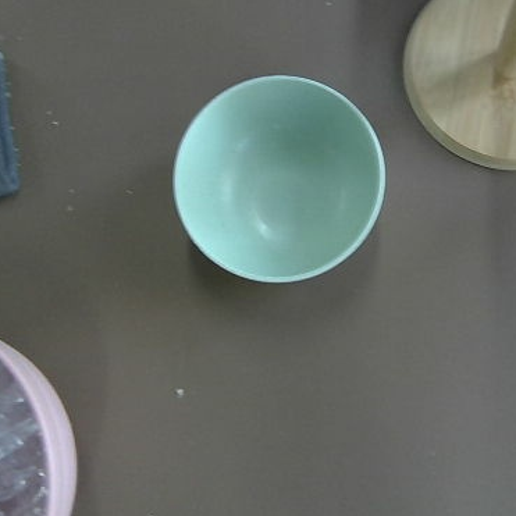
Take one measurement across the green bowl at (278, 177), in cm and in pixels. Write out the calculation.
Physical size ≈ 13.3 cm
Edges: (174, 178), (384, 178)
Size in the image = 384 - 174 = 210 px
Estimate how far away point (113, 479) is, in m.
0.43
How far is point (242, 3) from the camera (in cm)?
49.4
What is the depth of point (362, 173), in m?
0.42
